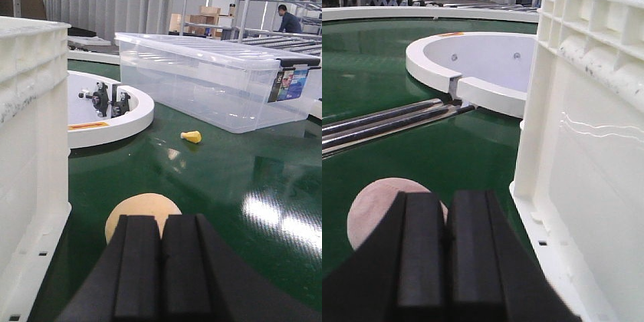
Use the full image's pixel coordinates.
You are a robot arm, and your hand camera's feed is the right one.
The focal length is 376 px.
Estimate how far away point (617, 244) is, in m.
0.237
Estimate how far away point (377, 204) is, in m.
0.312
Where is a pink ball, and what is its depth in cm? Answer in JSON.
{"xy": [374, 210], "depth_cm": 30.8}
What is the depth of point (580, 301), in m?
0.283
